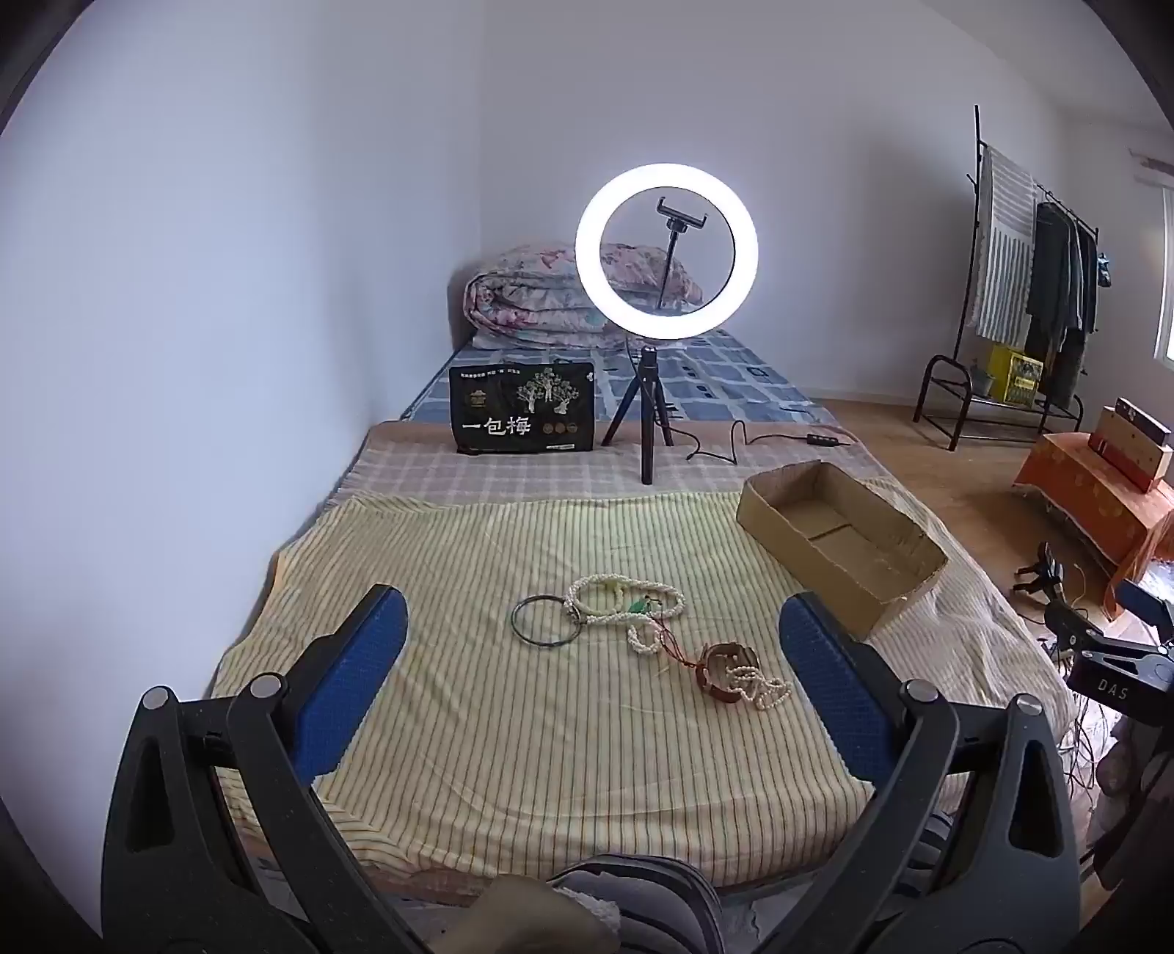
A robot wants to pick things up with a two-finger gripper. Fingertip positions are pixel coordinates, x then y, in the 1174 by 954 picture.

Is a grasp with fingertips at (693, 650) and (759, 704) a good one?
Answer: Yes

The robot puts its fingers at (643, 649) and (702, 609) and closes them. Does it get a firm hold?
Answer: No

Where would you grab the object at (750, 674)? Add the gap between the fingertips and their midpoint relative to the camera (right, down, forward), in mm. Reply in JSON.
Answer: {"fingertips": [[699, 701], [758, 653]], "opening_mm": 84, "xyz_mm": [129, 194, 366]}

